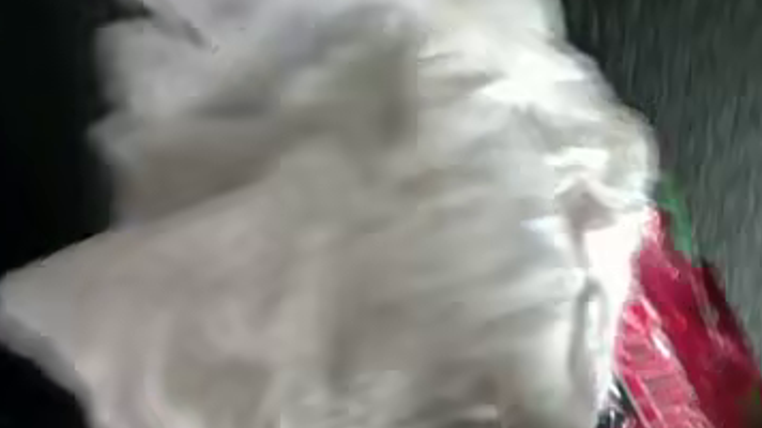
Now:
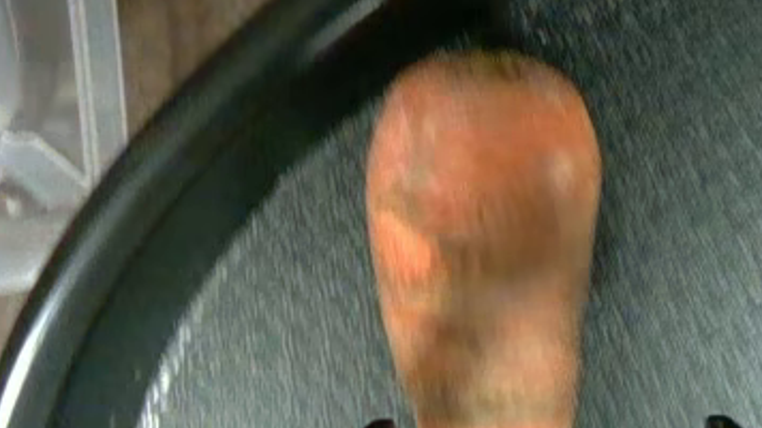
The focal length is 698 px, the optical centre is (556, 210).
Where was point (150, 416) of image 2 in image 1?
out of view
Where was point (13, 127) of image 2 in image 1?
out of view
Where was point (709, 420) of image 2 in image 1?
on the gripper
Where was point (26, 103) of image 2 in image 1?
out of view
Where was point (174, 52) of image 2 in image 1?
out of view
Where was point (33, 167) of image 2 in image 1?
out of view
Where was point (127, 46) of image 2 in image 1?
out of view
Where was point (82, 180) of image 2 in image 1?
out of view
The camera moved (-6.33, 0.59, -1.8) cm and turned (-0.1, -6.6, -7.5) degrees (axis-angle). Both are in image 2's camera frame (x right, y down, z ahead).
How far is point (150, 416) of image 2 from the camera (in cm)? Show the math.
Same point in image 1: out of view, so can't triangulate
Depth by eye ≈ 12.8 cm
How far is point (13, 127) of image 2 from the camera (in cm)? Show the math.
Same point in image 1: out of view, so can't triangulate
Depth by eye ≈ 11.1 cm
